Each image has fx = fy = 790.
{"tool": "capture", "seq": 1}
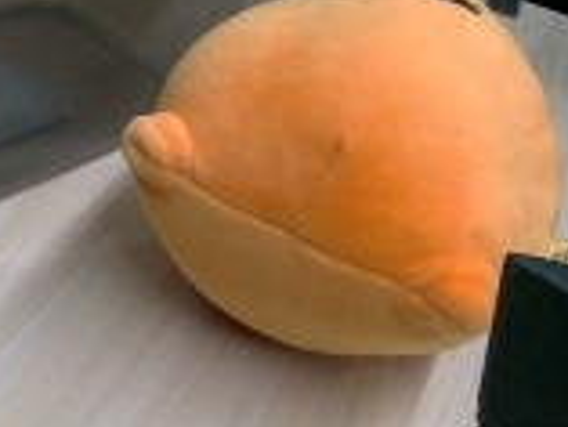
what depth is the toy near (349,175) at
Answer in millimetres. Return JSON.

{"estimate_mm": 217}

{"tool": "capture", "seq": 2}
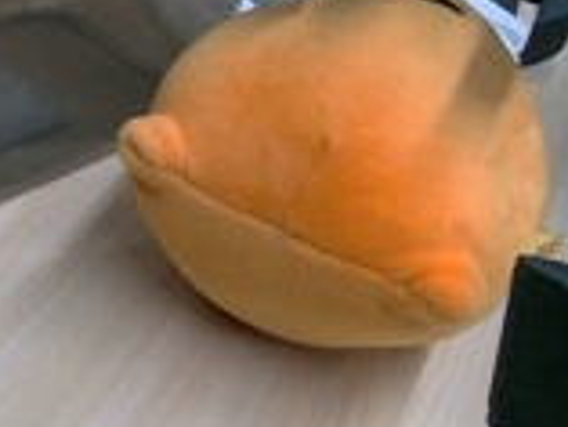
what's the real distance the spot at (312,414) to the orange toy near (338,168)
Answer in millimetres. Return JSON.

{"estimate_mm": 87}

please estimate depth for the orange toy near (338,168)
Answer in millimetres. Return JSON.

{"estimate_mm": 225}

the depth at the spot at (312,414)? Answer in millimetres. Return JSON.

{"estimate_mm": 264}

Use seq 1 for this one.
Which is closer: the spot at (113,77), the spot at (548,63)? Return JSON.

{"estimate": "spot at (113,77)"}

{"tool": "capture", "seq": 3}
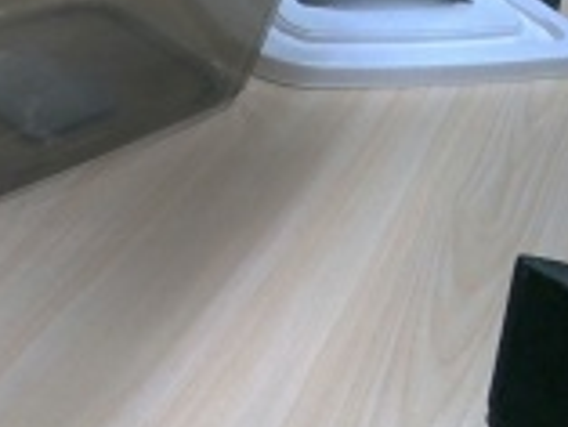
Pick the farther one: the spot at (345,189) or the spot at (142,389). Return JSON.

{"estimate": "spot at (345,189)"}

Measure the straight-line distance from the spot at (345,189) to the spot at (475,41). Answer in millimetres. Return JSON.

{"estimate_mm": 167}

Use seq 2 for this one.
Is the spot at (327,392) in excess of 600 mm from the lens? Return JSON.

{"estimate": false}

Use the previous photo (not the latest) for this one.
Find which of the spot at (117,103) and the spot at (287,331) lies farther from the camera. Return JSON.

{"estimate": "spot at (117,103)"}

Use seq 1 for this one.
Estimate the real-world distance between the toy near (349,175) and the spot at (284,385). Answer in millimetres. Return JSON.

{"estimate_mm": 83}

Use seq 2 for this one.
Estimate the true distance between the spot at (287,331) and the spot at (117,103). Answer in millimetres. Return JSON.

{"estimate_mm": 126}

